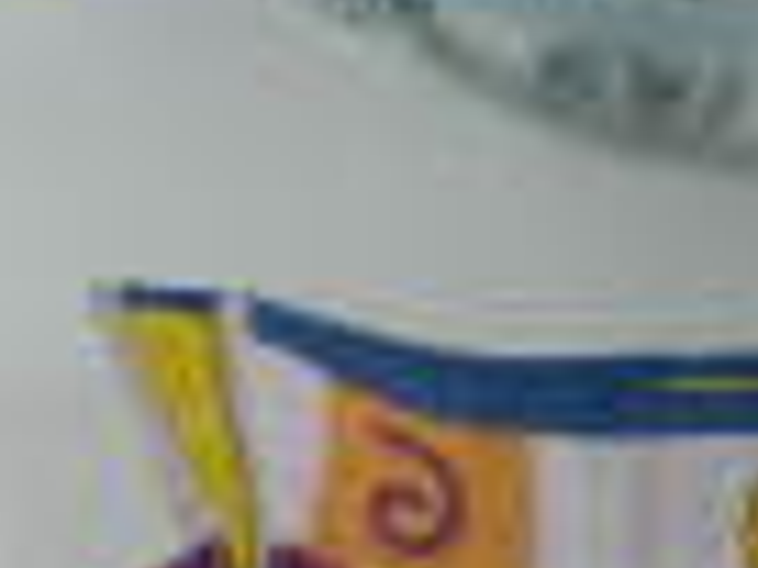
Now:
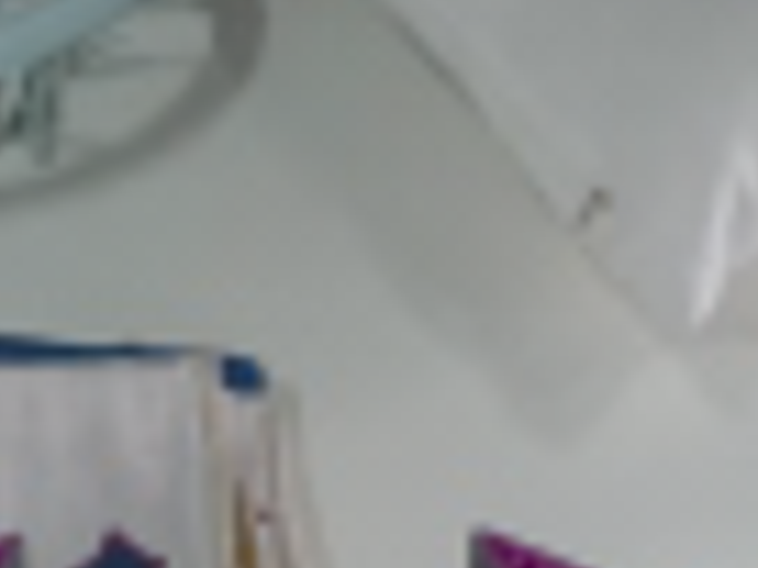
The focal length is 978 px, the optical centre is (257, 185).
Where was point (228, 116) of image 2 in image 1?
out of view
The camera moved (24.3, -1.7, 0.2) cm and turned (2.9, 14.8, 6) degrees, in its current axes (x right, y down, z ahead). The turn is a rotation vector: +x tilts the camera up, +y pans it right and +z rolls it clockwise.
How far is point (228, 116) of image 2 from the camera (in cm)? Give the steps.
In image 1: out of view, so can't triangulate
Depth by eye ≈ 46.3 cm
